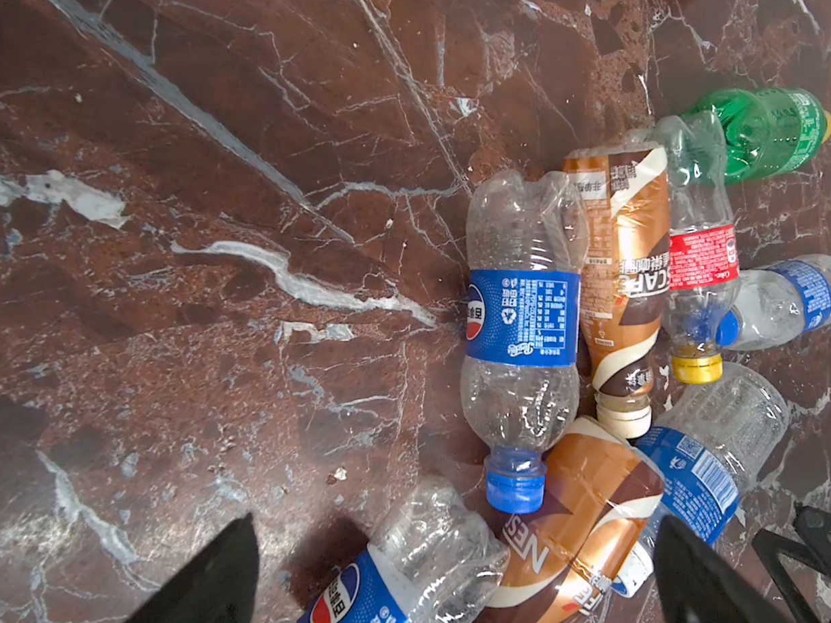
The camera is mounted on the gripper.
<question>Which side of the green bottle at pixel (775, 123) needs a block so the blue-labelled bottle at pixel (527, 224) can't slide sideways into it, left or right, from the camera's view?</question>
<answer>left</answer>
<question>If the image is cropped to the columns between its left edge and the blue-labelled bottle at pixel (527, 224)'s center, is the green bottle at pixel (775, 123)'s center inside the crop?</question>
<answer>no</answer>
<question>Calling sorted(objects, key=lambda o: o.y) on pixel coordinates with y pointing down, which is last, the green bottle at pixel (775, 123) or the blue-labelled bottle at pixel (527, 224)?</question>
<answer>the blue-labelled bottle</answer>
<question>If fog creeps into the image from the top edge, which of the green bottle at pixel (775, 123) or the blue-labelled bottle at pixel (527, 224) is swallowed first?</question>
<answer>the green bottle</answer>
